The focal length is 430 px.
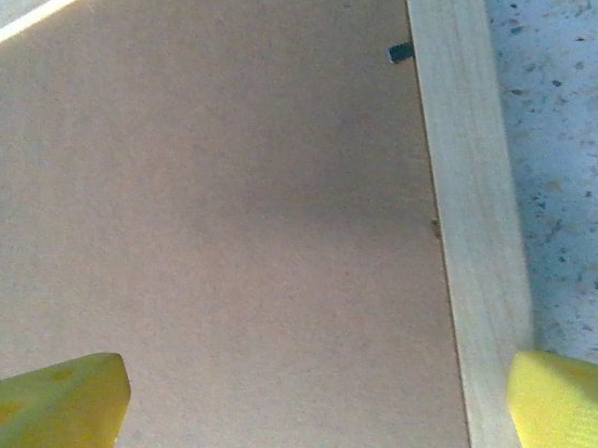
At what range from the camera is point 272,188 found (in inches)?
5.86

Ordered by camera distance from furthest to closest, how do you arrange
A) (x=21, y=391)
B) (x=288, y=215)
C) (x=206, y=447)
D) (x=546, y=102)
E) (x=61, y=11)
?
1. (x=61, y=11)
2. (x=206, y=447)
3. (x=288, y=215)
4. (x=546, y=102)
5. (x=21, y=391)

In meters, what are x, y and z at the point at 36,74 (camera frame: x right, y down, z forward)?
(-0.129, -0.074, 0.208)

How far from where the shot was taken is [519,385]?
88mm

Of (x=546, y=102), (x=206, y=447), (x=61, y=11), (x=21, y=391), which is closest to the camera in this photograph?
(x=21, y=391)

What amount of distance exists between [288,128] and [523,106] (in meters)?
0.072

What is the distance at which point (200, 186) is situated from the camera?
0.537 feet

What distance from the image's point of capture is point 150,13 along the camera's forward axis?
17.1 cm

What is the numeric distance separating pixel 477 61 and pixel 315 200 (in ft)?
0.207

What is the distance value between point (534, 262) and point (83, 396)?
0.114 meters

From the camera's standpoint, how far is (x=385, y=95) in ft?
0.422

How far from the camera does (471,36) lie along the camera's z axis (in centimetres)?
11.3

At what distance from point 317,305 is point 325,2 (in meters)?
0.100

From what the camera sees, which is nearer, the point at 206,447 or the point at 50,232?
the point at 206,447

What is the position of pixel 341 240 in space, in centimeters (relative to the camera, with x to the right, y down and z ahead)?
(1.4, 0.5, 13.7)

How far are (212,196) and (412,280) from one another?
8.0 centimetres

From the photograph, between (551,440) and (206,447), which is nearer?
(551,440)

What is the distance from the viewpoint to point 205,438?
168 millimetres

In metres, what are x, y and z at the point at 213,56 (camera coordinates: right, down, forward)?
(-0.032, -0.063, 0.158)

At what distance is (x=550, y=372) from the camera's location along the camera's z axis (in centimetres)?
7.7

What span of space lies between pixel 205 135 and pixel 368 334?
9.4 cm

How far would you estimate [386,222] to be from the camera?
0.130 m
